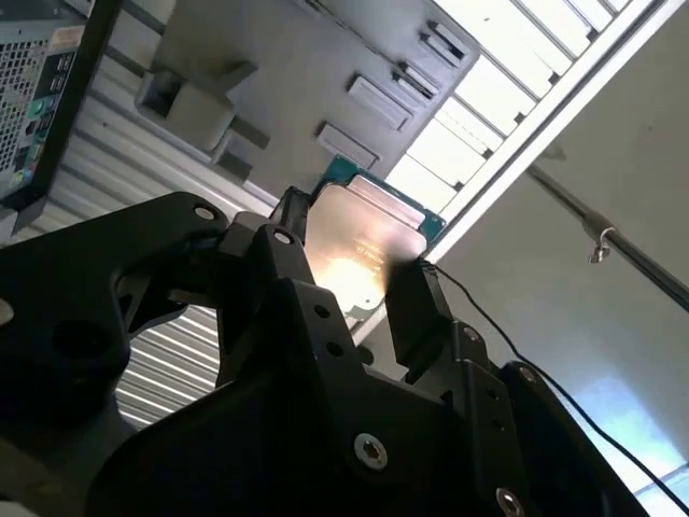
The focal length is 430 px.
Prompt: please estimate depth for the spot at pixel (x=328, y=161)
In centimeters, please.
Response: 38.8 centimeters

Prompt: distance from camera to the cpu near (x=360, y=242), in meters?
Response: 0.144 meters

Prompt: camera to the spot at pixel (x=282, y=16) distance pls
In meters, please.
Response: 0.329 meters

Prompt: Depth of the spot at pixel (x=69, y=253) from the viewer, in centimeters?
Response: 7.3 centimeters

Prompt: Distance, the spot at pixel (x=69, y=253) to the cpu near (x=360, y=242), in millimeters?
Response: 89 millimeters

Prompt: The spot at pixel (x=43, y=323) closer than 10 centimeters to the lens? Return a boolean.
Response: true

